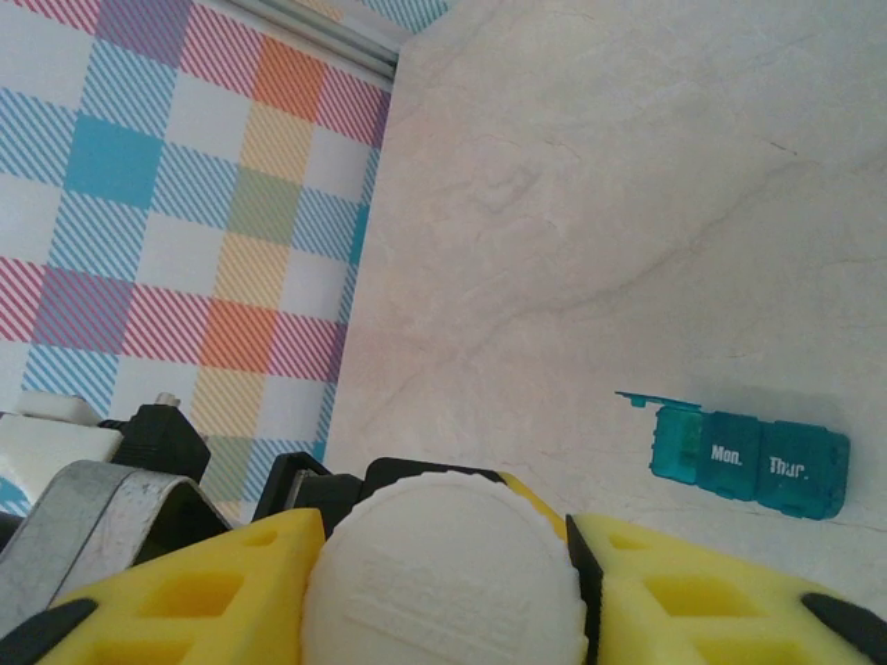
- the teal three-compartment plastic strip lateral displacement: Right: 144 mm
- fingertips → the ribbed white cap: 16 mm
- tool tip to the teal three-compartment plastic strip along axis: 133 mm
